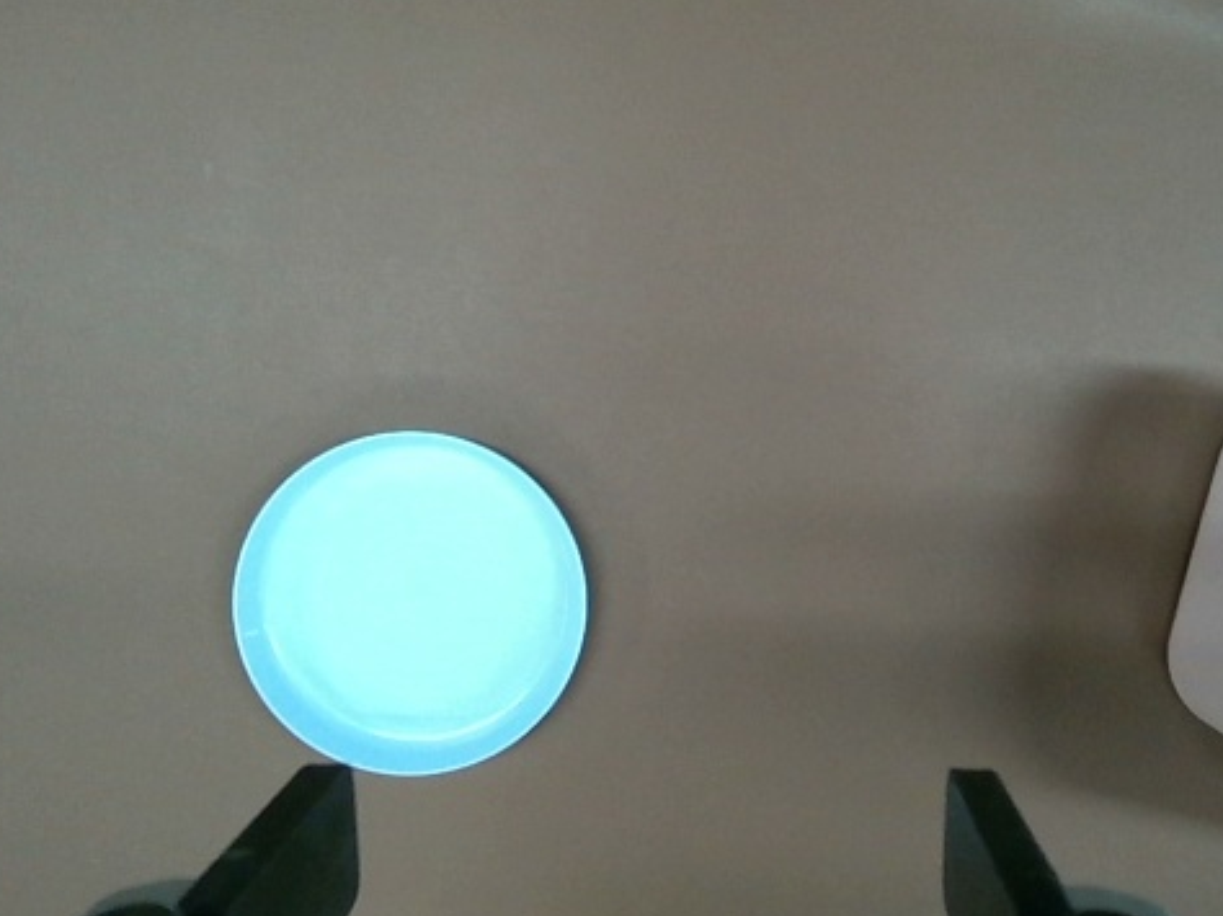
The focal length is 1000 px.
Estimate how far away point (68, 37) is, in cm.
52.2
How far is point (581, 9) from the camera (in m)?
0.545
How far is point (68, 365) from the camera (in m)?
0.529
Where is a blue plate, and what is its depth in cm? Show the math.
Position in the image: (408, 579)
Edge pixels: (287, 481), (533, 727)
Size in the image = √((533 - 287)² + (727 - 481)²) = 348 px
Real size ≈ 18.6 cm
Depth = focal length × real size / size in the image = 1000 × 18.6 / 348 = 53.4 cm
